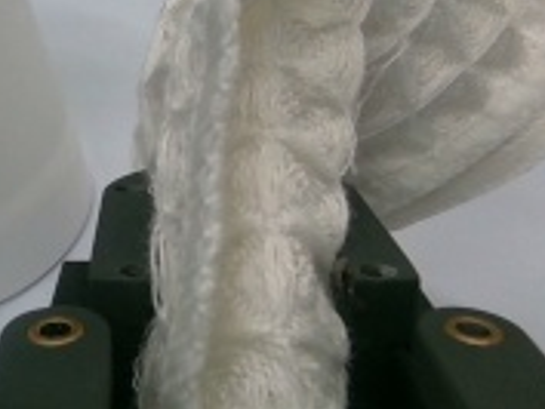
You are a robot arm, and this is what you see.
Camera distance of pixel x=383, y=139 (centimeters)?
About 12.9 centimeters
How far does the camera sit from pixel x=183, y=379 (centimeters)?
About 6.9 centimeters
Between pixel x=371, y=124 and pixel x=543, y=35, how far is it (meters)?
About 0.031 meters
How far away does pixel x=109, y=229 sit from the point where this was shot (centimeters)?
About 8.8 centimeters
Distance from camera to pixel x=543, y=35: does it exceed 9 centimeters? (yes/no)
Yes
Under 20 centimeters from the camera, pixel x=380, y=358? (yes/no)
Yes
